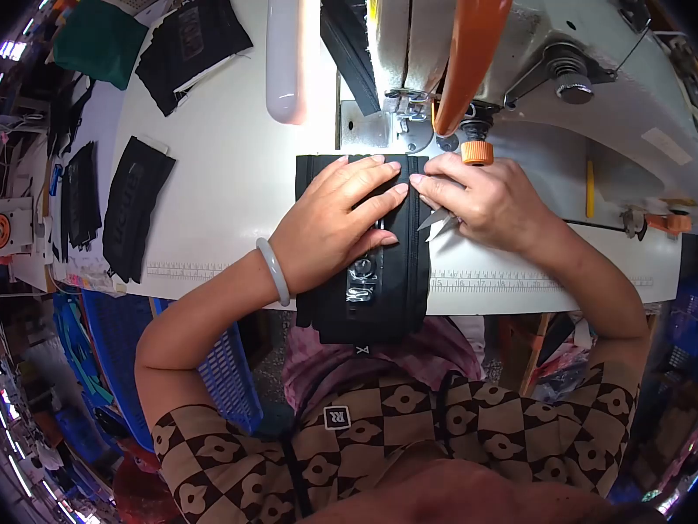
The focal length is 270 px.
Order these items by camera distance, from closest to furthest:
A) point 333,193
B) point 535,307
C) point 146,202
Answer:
1. point 333,193
2. point 535,307
3. point 146,202

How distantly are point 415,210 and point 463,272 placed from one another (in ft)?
0.274

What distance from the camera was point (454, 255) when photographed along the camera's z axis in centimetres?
26.7

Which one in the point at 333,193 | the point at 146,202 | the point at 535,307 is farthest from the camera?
the point at 146,202

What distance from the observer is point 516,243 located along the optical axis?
0.684 feet

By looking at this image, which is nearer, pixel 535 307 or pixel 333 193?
pixel 333 193

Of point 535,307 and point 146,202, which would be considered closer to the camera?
point 535,307

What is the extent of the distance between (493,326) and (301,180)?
1.049m

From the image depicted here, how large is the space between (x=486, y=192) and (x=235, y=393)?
2.618ft

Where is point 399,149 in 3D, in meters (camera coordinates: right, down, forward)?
(0.051, -0.115, 0.254)

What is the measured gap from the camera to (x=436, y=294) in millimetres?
274

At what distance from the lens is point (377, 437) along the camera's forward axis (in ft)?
0.771

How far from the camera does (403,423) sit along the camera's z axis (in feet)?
0.820

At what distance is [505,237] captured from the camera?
0.675 ft

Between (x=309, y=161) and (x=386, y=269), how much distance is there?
13.7 cm

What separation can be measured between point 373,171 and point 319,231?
0.072 m

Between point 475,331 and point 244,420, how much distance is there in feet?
2.316

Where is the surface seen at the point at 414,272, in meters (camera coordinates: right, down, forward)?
(0.067, 0.011, 0.267)

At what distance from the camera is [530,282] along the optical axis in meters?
0.261

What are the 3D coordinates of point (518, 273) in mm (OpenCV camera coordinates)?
(193, 13, 261)

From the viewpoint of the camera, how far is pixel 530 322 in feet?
1.834

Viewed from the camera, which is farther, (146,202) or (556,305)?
(146,202)

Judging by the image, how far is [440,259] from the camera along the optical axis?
0.269 meters
